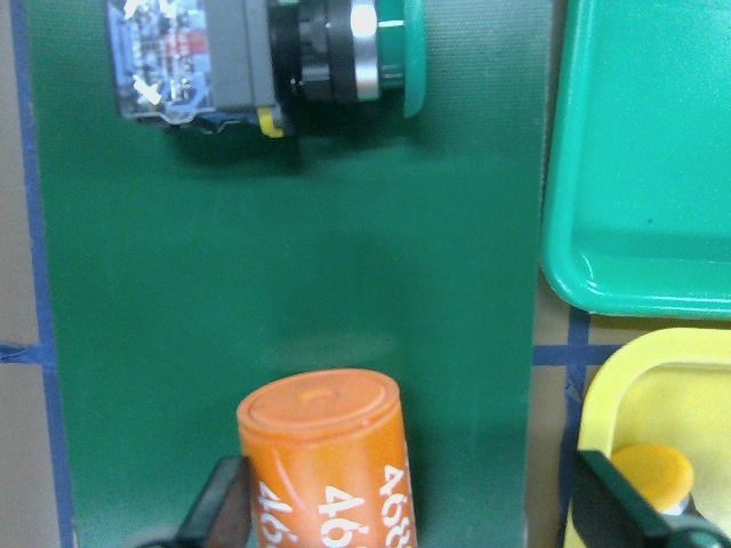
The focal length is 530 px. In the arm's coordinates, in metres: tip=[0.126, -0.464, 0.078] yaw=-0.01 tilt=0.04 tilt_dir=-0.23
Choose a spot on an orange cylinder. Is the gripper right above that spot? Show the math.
Orange cylinder: pixel (323, 442)
Where the gripper would land: (406, 465)
Gap right in the image ≈ -0.023 m
Gap up in the image ≈ 0.019 m
Image right, in the arm's axes = (cos(yaw), sin(yaw)) = (cos(-0.01), sin(-0.01)) = (1.000, -0.010)
Image up, in the arm's axes = (-sin(yaw), cos(yaw)) = (0.010, 1.000)
Move = gap right × image right + gap up × image up = -0.023 × (1.000, -0.010) + 0.019 × (0.010, 1.000) = (-0.023, 0.019) m
Goal = tip + move = (0.126, -0.464) + (-0.023, 0.019) = (0.103, -0.445) m
Distance to move = √((-0.023)² + 0.019²) = 0.030 m
Lined up (within 0.02 m)? 0.030 ≥ 0.02, so no
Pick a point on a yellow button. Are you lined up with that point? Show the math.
Yellow button: pixel (658, 470)
Where the gripper would land: (406, 465)
Gap right in the image ≈ 0.114 m
Gap up in the image ≈ -0.037 m
Image right, in the arm's axes = (cos(yaw), sin(yaw)) = (cos(-0.01), sin(-0.01)) = (1.000, -0.010)
Image up, in the arm's axes = (-sin(yaw), cos(yaw)) = (0.010, 1.000)
Move = gap right × image right + gap up × image up = 0.114 × (1.000, -0.010) + (-0.037) × (0.010, 1.000) = (0.114, -0.038) m
Goal = tip + move = (0.126, -0.464) + (0.114, -0.038) = (0.240, -0.502) m
Distance to move = √(0.114² + (-0.038)²) = 0.120 m
Lined up (within 0.02 m)? 0.120 ≥ 0.02, so no
